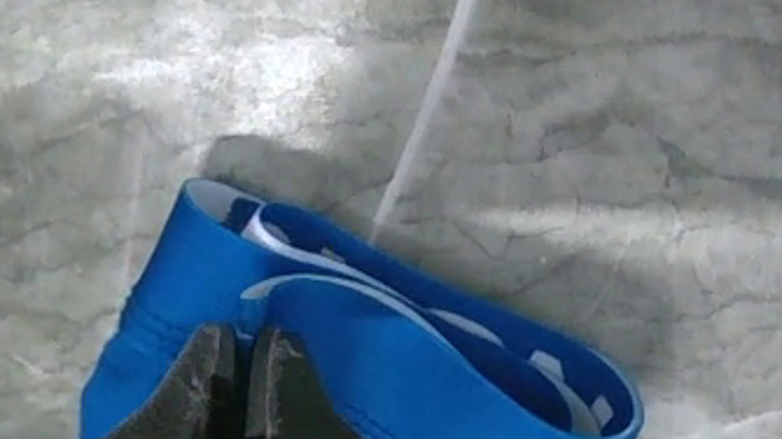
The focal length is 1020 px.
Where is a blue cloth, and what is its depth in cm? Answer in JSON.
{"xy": [486, 402], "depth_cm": 15.4}
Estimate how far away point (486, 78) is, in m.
0.150
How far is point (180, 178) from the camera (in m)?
0.176
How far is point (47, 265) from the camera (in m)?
0.196
